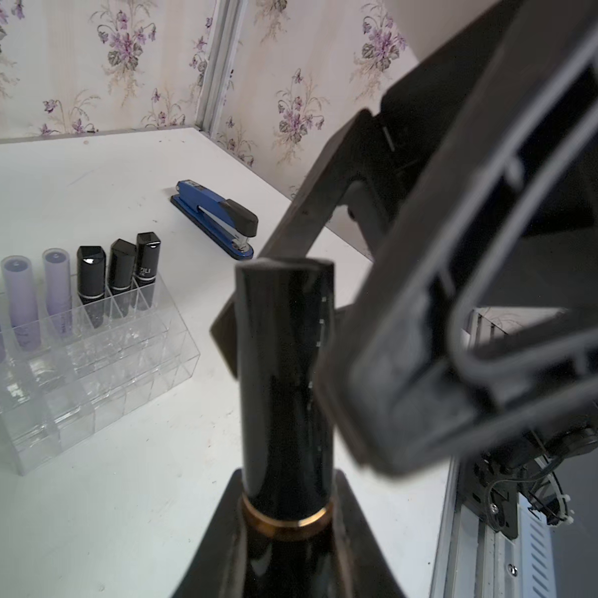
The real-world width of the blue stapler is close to 6 centimeters.
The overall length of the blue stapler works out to 14 centimeters.
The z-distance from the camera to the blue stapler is 50 centimeters.
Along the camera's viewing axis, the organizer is 30 centimeters out.
